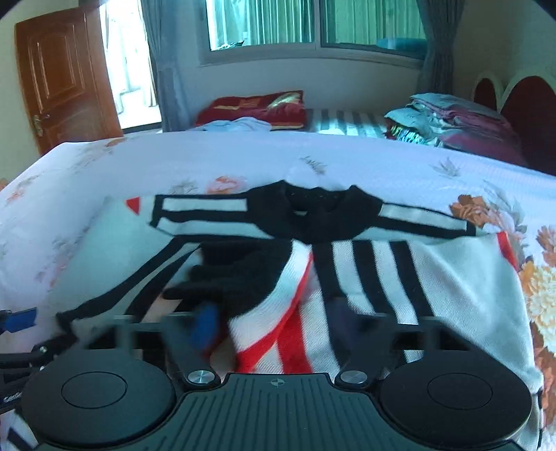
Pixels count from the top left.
What's the camera depth reading for the spot at pixel (127, 103)? Reply in plain English.

The depth of the spot at pixel (127, 103) is 122.3 inches.

Now find how far the spot at pixel (222, 190) is from the spot at pixel (386, 157). Reply in plain English.

The estimated distance from the spot at pixel (222, 190) to the spot at pixel (386, 157) is 10.7 inches.

At what distance from the camera does the spot at pixel (122, 335) appear? Reply in plain English.

The spot at pixel (122, 335) is at a depth of 2.8 inches.

What distance separates the spot at pixel (214, 76) from the camera? Reply in plain English.

The camera is separated from the spot at pixel (214, 76) by 62.3 inches.

What's the camera's distance to the spot at pixel (386, 157)? Reply in plain English.

The spot at pixel (386, 157) is at a depth of 15.3 inches.

what depth is the spot at pixel (221, 196) at
Reply in plain English.

The distance from the camera to the spot at pixel (221, 196) is 12.8 inches.

